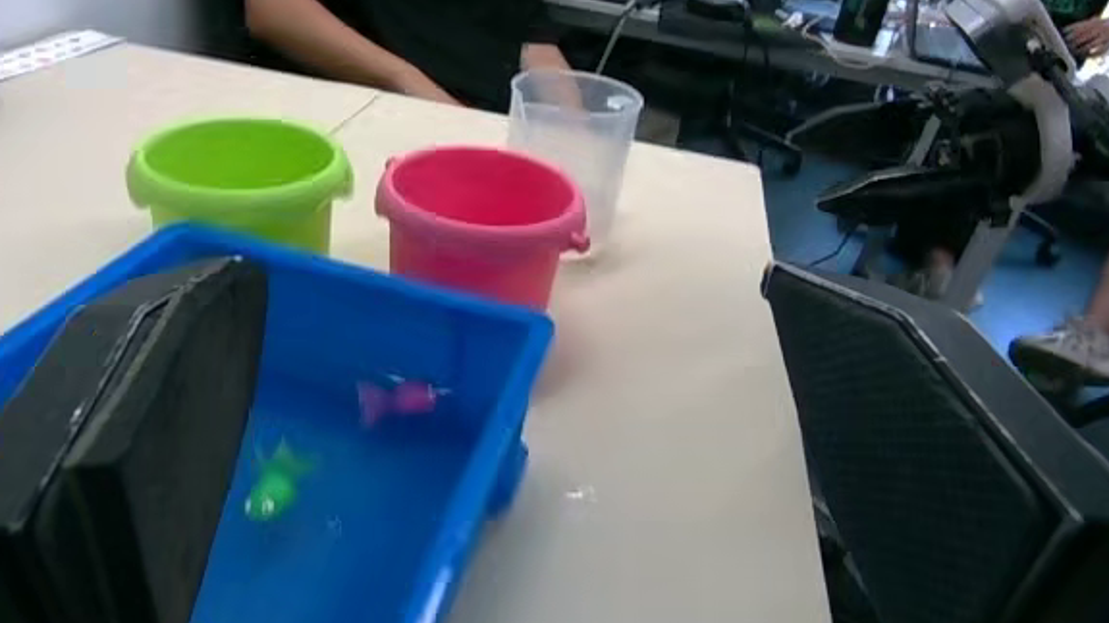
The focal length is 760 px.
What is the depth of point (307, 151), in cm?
46.0
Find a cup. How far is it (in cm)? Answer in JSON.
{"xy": [598, 132], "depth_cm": 52.2}
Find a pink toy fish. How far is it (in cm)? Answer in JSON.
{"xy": [409, 398], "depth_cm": 35.0}
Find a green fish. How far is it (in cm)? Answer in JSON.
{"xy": [272, 494], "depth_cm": 31.2}
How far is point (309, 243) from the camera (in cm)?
41.1
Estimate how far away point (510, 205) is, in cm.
47.0
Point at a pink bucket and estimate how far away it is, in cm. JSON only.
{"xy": [504, 232], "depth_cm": 36.8}
